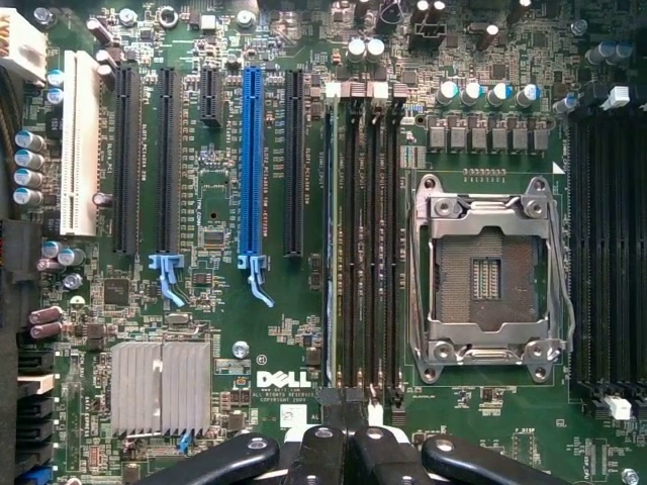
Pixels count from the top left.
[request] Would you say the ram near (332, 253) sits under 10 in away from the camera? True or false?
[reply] True
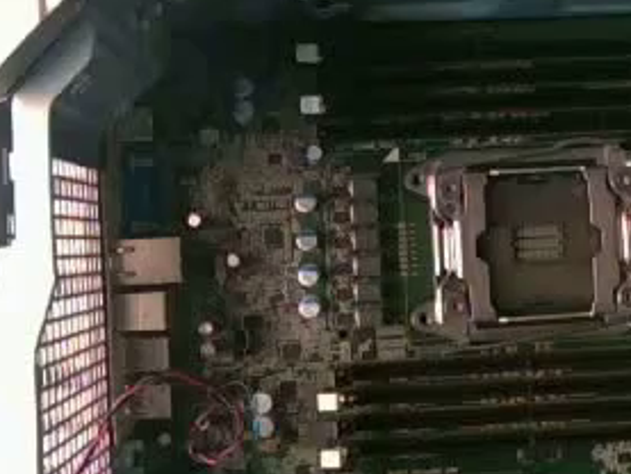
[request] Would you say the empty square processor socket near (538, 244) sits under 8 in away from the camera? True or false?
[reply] False
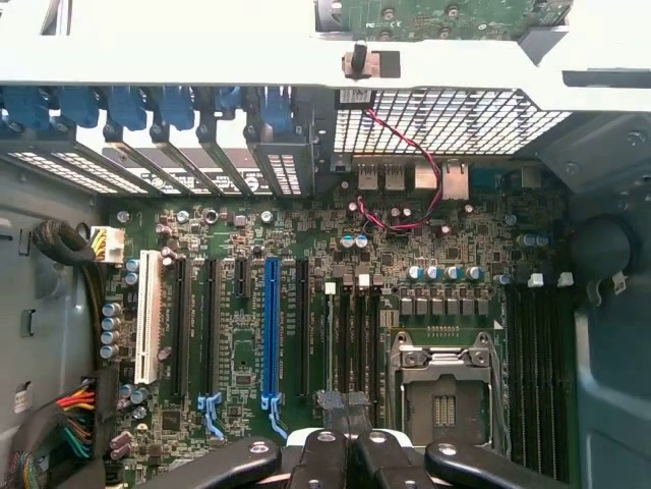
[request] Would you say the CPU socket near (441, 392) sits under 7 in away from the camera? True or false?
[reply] False
